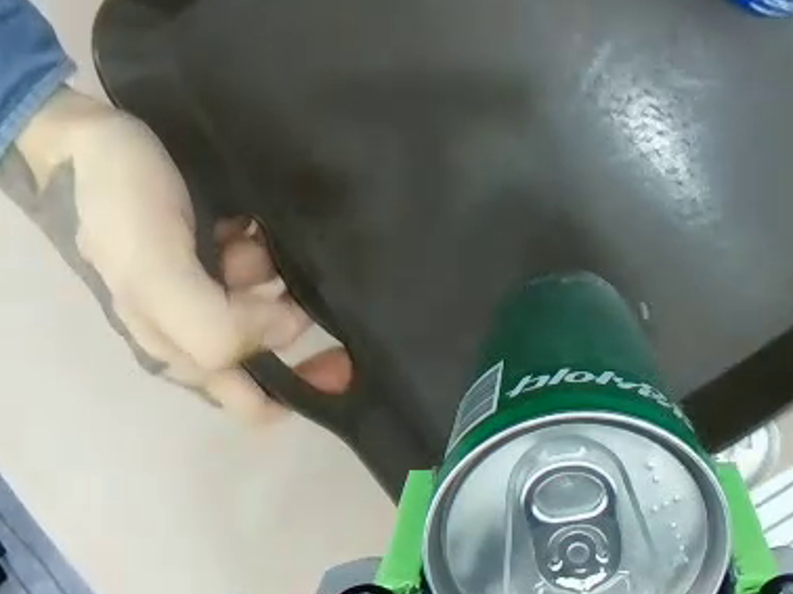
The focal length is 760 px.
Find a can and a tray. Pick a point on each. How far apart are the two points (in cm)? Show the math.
Can: pixel (577, 519), depth ≈ 10.8 cm
Tray: pixel (439, 47), depth ≈ 28.2 cm
Difference across the image ≈ 12.6 cm
Depth difference = 28.2 - 10.8 = 17.4 cm
Distance = sqrt(difference across the image^2 + depth difference^2) = sqrt(12.6^2 + 17.4^2) = 21.5 cm
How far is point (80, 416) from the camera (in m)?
0.536
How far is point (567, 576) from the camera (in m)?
0.106
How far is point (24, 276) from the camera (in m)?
0.514
